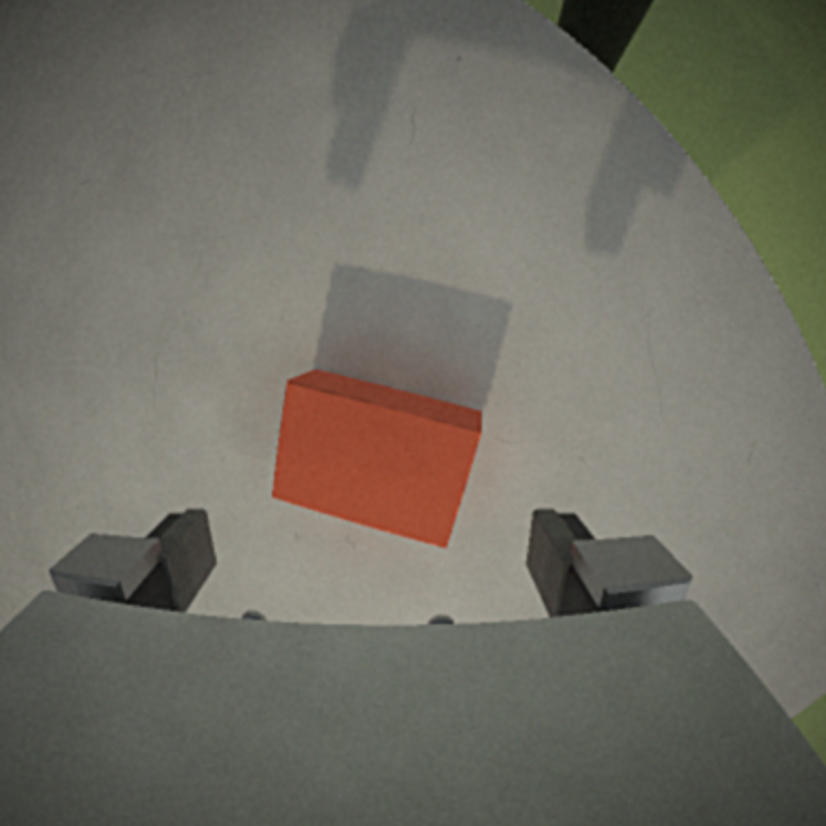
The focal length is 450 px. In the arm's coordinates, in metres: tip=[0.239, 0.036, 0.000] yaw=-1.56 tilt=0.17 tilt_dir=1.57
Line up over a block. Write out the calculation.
Block: at (374, 455)
Where the gripper would land: (394, 483)
Gap right in the image ~ -0.007 m
Gap up in the image ~ 0.011 m
Image right, in the arm's axes = (cos(yaw), sin(yaw)) = (cos(-1.56), sin(-1.56)) = (0.011, -1.000)
Image up, in the arm's axes = (-sin(yaw), cos(yaw)) = (1.000, 0.011)
Move = gap right * image right + gap up * image up = -0.007 * (0.011, -1.000) + 0.011 * (1.000, 0.011) = (0.011, 0.007) m
Goal = tip + move = (0.239, 0.036) + (0.011, 0.007) = (0.250, 0.043) m
Distance to move = sqrt(0.011**2 + 0.007**2) = 0.013 m
Already lined up (within 0.02 m)? 0.013 < 0.02, so yes
